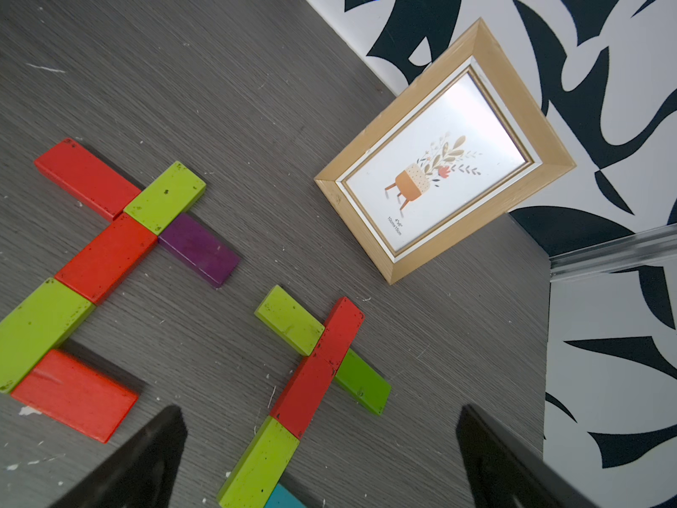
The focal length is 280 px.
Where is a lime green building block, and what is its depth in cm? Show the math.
Location: (246, 489)
Edges: (240, 458), (277, 482)
Span in pixels = √((277 - 240)² + (482 - 458)²) = 44 px
Actual span ≈ 3.3 cm
Depth = focal length × actual span / span in pixels = 280 × 3.3 / 44 = 21.0 cm
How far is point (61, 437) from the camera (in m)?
0.178
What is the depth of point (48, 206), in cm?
20.9
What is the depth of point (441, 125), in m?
0.264
